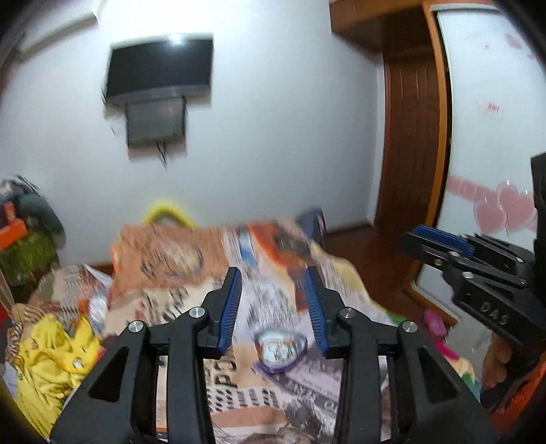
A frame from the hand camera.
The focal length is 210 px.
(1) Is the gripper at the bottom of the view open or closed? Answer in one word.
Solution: Open
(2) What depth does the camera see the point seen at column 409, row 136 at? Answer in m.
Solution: 1.57 m.
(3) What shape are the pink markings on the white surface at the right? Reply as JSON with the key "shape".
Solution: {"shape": "heart"}
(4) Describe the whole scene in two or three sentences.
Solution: A black gripper reaches over a printed cloth in a bedroom-like room, with a small purple-rimmed container lying on the cloth. Yellow fabric and other belongings are on the left, and a dark screen hangs on the pale wall behind. On the right are a brown doorway or cabinet, part of another black device and a person's hand.
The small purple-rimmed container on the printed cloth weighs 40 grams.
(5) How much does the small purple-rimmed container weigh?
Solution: 40 grams
